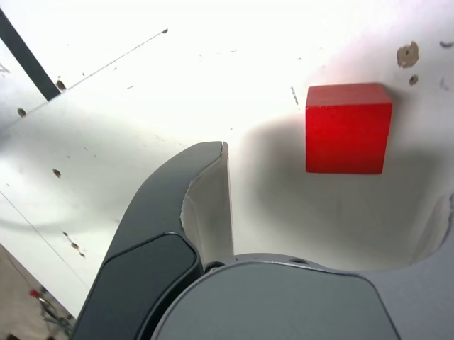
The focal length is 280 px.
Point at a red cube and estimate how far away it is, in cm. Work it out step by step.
Pixel: (347, 127)
Opposite edges: (306, 128), (389, 128)
Size in pixels = 389 − 306 = 83 px
Physical size ≈ 4.0 cm
Distance = focal length × physical size / size in pixels = 280 × 4.0 / 83 = 13.5 cm
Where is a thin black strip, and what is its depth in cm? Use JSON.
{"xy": [27, 55], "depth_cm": 22.5}
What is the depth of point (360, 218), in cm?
21.3
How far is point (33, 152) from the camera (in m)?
0.286
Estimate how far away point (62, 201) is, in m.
0.316
